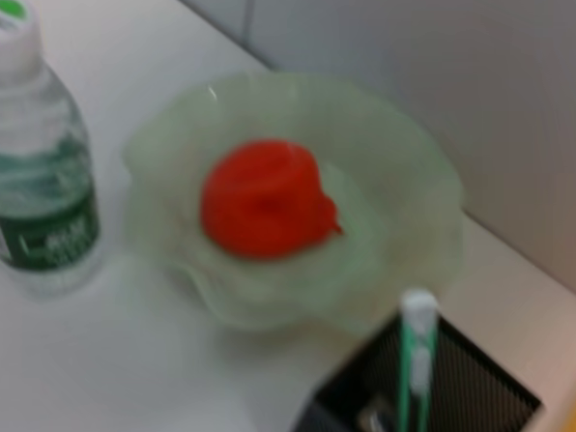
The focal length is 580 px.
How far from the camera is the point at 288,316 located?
0.360m

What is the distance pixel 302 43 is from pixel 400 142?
0.423 ft

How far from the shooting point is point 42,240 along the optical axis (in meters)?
0.306

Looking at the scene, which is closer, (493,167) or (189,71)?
(493,167)

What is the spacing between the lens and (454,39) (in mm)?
380

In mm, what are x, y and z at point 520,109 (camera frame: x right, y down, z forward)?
(148, -68, 375)

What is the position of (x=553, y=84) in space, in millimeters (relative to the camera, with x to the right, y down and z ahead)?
(158, -78, 352)

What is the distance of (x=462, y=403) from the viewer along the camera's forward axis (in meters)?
0.244

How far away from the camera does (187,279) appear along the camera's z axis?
1.229 ft

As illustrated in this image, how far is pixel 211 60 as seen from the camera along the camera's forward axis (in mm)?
512

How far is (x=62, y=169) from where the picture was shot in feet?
0.919

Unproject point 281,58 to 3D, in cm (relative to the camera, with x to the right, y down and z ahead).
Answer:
(-0.5, -13.5, 50.4)

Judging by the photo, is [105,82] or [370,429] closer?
[370,429]

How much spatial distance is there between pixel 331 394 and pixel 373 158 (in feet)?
0.749

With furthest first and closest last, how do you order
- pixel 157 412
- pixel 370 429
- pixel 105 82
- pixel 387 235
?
pixel 105 82 > pixel 387 235 > pixel 157 412 > pixel 370 429

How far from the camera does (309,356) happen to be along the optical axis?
0.356m

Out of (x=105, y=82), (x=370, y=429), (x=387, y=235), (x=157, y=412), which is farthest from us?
(x=105, y=82)

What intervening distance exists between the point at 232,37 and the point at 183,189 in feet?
0.685

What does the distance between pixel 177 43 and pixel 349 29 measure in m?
0.166

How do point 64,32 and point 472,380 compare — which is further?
point 64,32

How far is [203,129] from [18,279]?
151 millimetres

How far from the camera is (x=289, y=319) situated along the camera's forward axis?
0.361 metres

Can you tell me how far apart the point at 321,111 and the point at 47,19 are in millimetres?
261
